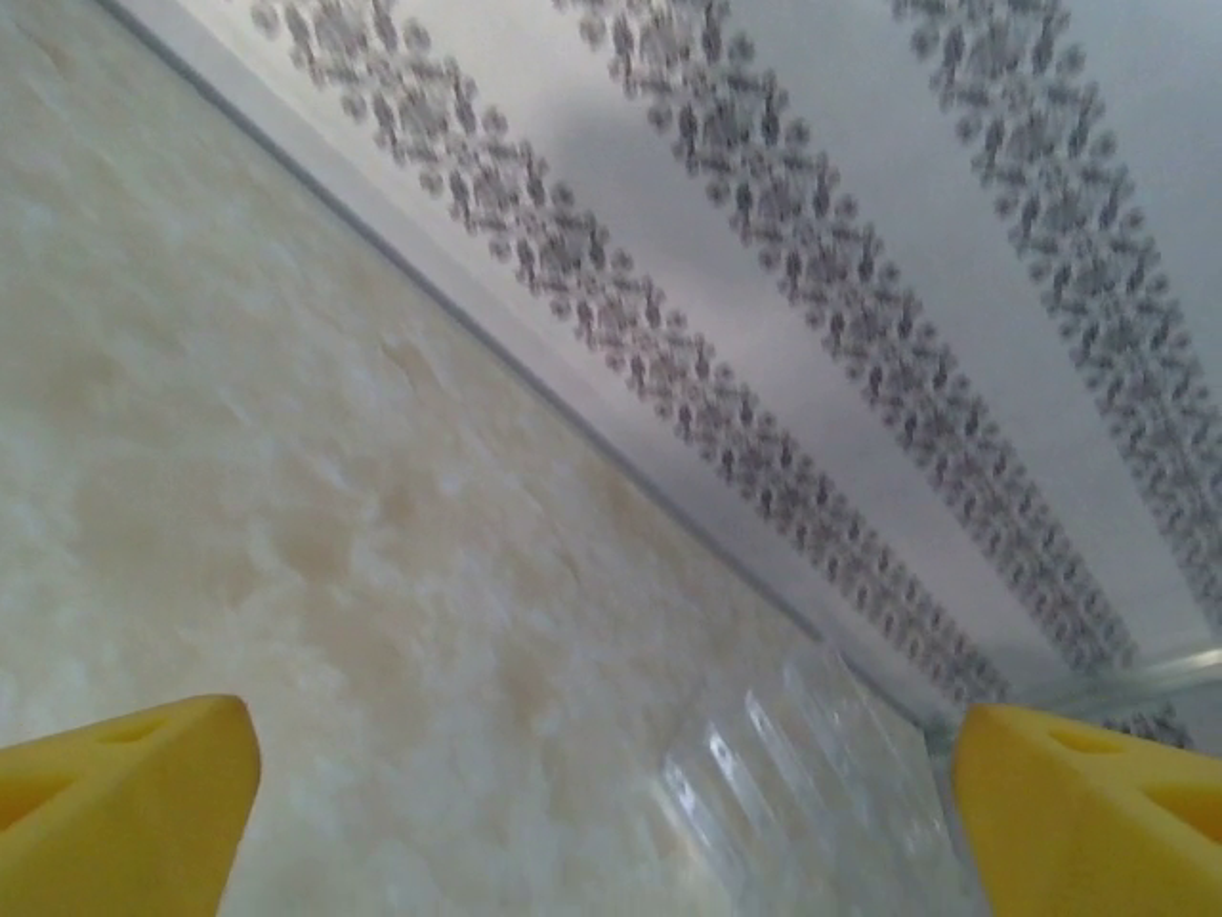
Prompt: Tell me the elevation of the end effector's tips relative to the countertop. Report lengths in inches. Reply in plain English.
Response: The drop is 8.4 inches.

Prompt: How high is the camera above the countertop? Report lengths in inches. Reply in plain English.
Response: The camera is at 10.8 inches.

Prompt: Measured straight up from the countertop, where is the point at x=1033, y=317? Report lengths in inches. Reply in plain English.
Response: It's 11.5 inches up.

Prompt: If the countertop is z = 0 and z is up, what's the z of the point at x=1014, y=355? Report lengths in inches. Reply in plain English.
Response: It's 10.6 inches up.

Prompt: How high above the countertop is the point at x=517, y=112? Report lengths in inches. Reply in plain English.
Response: It's 4.4 inches up.

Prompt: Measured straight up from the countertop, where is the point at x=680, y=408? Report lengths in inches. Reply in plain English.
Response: It's 2.1 inches up.

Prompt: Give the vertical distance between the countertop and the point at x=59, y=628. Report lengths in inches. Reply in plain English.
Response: Its height is 0.0 inches.

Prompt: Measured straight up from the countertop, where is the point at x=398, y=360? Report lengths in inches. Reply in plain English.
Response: Its height is 0.0 inches.

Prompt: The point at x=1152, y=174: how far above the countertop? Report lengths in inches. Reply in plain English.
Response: Its height is 15.0 inches.

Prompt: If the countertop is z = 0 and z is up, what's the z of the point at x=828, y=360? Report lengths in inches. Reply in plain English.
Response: Its height is 6.4 inches.

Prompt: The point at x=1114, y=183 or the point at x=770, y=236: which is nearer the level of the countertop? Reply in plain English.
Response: It's the point at x=770, y=236.

